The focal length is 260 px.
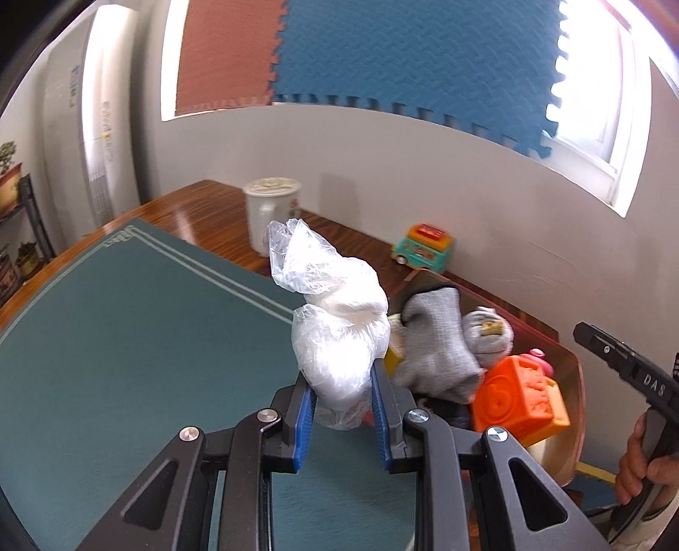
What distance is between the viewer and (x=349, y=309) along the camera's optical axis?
0.354ft

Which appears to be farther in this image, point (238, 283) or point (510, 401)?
point (238, 283)

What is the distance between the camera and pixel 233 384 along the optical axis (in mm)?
228

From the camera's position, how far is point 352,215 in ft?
1.542

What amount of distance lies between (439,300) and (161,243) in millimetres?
468

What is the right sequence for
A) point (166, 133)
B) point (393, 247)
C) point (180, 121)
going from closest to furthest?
point (393, 247) → point (180, 121) → point (166, 133)

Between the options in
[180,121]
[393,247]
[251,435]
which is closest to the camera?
[251,435]

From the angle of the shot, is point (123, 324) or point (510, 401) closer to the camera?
point (510, 401)

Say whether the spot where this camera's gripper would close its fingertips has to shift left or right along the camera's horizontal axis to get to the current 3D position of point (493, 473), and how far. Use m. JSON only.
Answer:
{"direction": "right", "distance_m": 0.040}

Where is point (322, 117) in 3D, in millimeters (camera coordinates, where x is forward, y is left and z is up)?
(388, 38, 326)

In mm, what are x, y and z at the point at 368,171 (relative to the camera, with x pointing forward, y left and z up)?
(402, -43, 214)

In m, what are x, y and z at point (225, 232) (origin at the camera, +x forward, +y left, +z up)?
(0.434, 0.216, 0.120)

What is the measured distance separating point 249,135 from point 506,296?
0.636m

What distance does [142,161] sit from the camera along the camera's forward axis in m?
0.961

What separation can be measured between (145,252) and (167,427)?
34.0cm

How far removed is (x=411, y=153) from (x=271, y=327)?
12.49 inches

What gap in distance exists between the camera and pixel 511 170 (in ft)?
0.883

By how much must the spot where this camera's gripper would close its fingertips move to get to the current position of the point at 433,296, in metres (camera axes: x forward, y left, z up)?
(0.072, -0.073, 0.036)

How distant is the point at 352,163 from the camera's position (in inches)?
16.10

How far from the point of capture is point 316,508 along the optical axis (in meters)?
0.153

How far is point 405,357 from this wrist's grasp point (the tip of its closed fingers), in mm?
87

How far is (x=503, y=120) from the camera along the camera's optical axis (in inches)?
10.16

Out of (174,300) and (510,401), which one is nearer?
(510,401)

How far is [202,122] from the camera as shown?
0.571 m

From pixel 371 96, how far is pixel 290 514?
1.838 feet

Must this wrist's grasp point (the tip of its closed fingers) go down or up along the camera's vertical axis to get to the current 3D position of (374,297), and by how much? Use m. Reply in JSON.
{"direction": "up", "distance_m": 0.035}

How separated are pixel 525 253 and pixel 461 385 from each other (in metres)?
0.275
